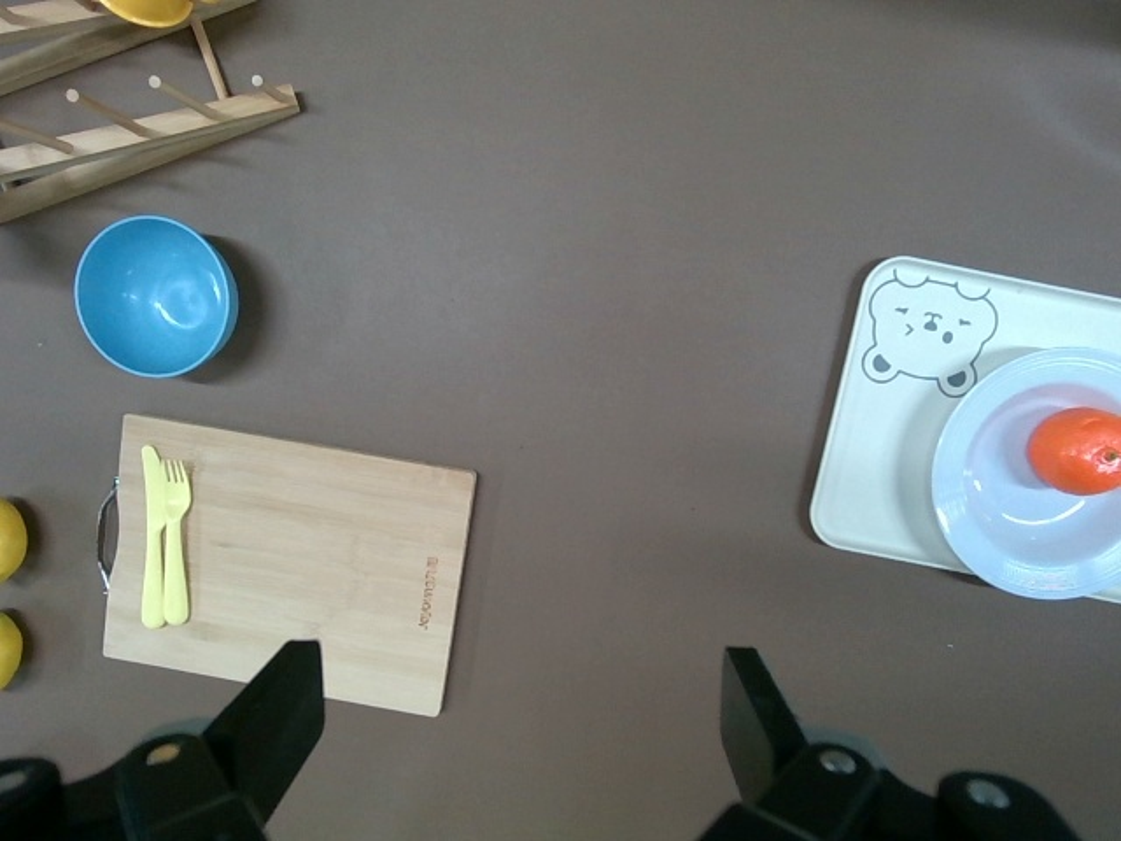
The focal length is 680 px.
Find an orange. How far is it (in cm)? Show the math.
Pixel: (1076, 442)
Edge pixels: (1073, 409), (1073, 493)
Span in the image = 493 - 409 = 84 px
Physical span ~ 7.1 cm
Distance from the camera = focal length * physical span / span in the image = 680 * 7.1 / 84 = 57.5 cm
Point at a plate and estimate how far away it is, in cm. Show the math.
Pixel: (1037, 542)
Edge pixels: (1026, 356), (1026, 596)
Span in the image = 596 - 356 = 240 px
Physical span ~ 21.5 cm
Distance from the camera = focal length * physical span / span in the image = 680 * 21.5 / 240 = 60.9 cm
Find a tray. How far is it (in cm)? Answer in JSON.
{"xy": [939, 325], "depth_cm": 60.0}
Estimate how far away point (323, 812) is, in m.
0.67
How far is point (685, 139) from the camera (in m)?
0.59
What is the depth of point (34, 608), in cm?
65.6
